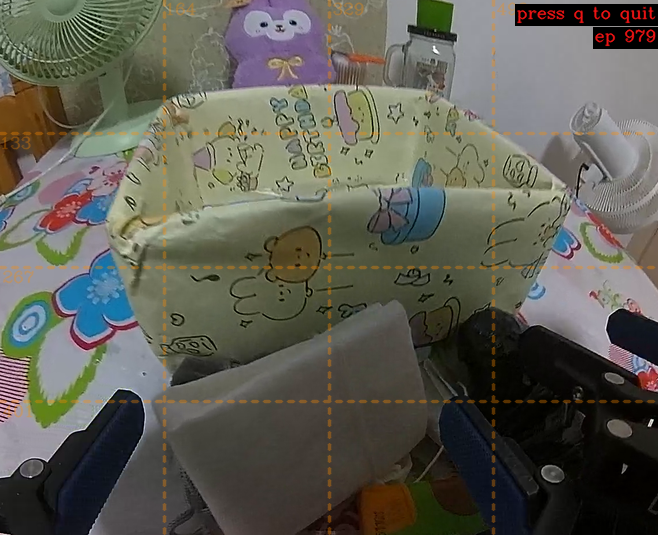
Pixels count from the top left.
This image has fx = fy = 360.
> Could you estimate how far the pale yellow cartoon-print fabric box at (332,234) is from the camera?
11.8 centimetres
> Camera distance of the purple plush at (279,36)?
39.3 centimetres
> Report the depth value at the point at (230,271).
11.7 centimetres
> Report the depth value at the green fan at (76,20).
22.3 centimetres
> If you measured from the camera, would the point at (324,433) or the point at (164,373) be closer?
The point at (324,433)
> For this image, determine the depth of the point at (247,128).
22.5 centimetres
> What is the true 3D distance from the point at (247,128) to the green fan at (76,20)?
24.7 centimetres
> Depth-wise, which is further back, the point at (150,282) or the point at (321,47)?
The point at (321,47)
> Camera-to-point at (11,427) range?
12.2 centimetres
